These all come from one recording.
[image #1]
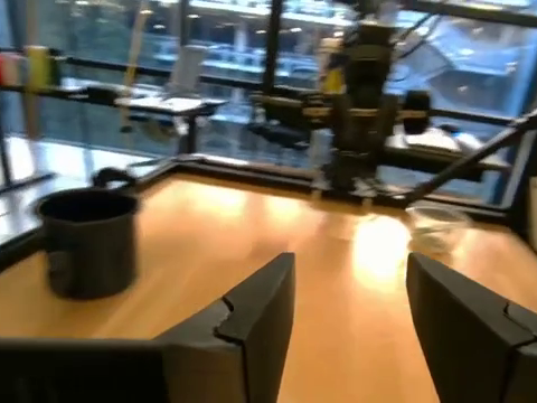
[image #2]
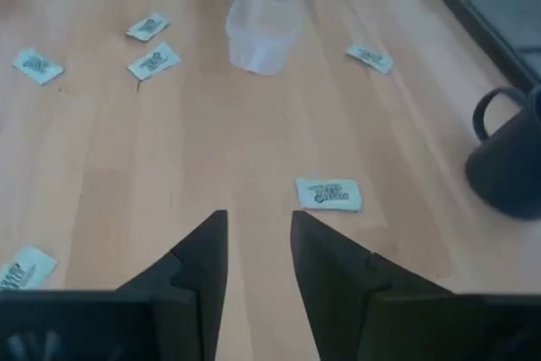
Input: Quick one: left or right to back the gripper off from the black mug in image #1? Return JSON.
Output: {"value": "right"}
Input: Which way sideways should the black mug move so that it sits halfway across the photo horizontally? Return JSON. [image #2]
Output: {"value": "left"}
